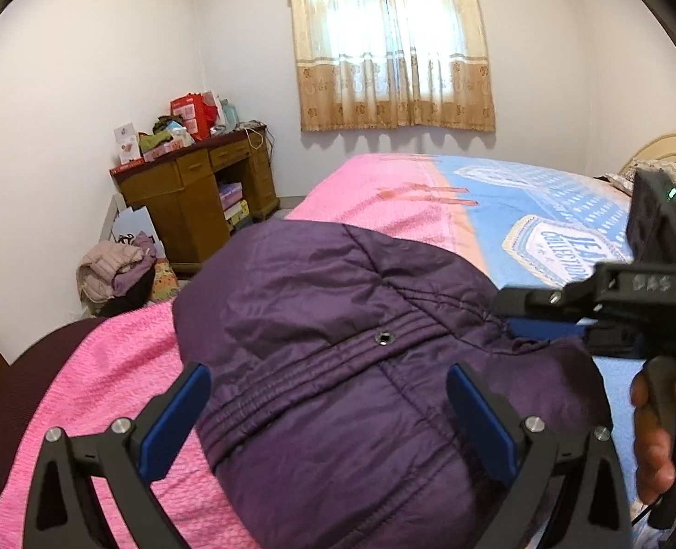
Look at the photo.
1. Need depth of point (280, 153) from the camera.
It's roughly 2164 mm from the lens.
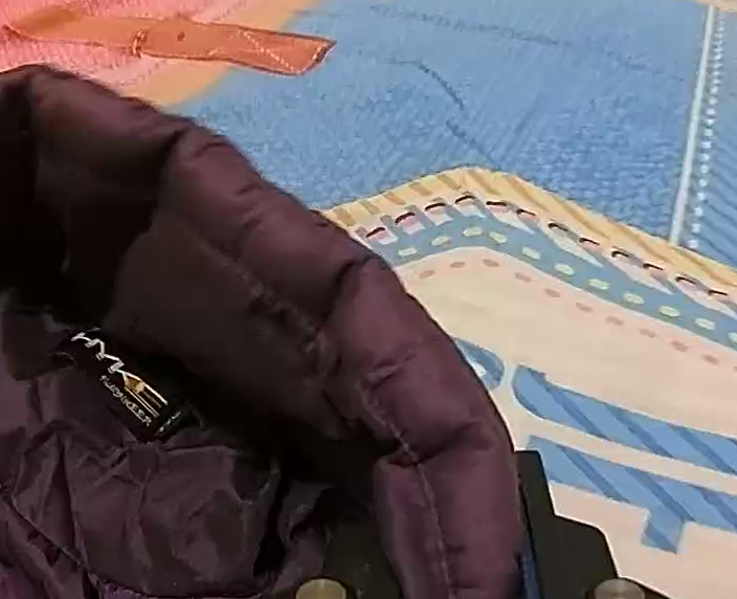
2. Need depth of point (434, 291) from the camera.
It's roughly 227 mm from the lens.
